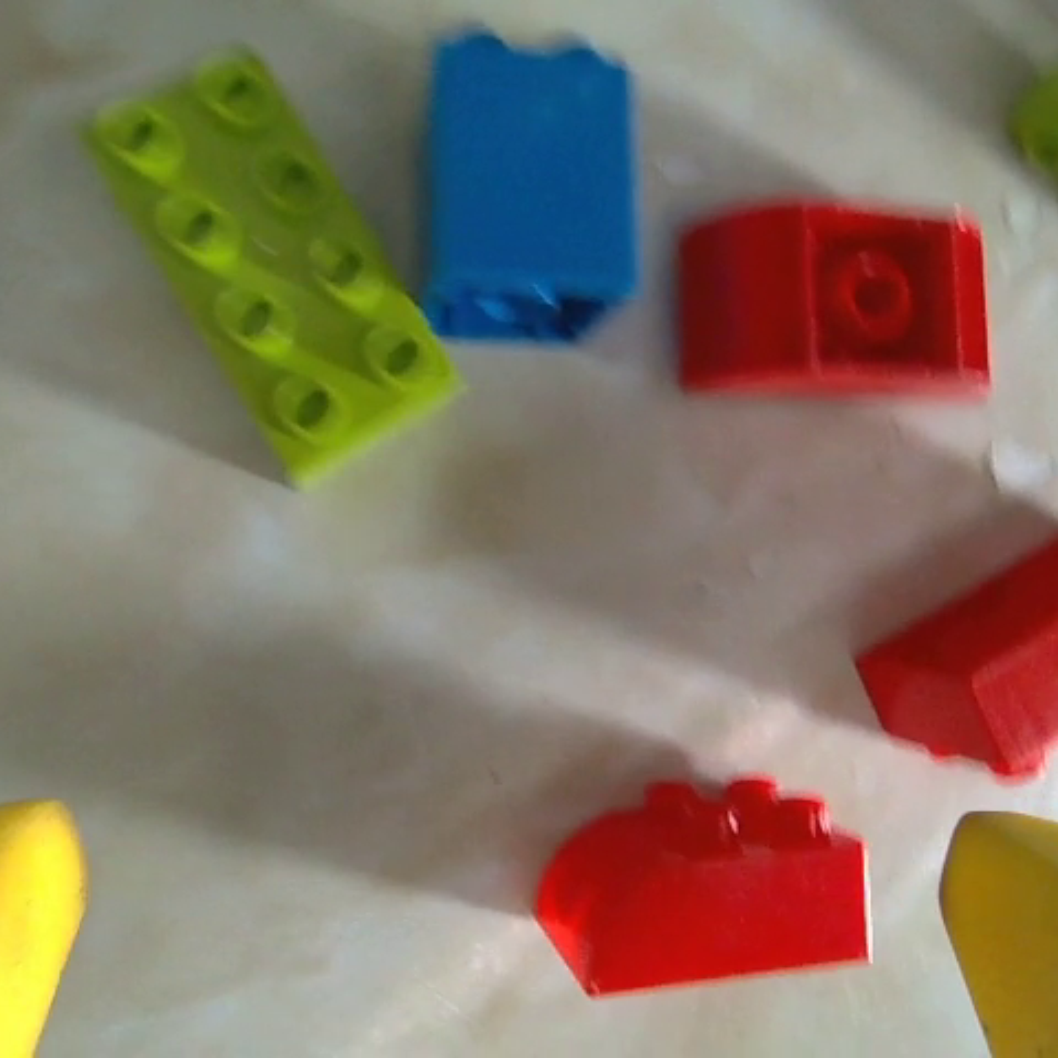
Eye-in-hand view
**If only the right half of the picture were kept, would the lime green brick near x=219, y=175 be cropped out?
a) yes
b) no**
a

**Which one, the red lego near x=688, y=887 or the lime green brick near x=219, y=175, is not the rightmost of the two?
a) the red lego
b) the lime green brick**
b

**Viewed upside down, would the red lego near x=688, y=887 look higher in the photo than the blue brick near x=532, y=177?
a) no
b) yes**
b

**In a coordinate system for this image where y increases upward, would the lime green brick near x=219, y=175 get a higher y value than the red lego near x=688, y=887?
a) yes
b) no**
a

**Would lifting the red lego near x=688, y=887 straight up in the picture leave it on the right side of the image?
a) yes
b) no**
a

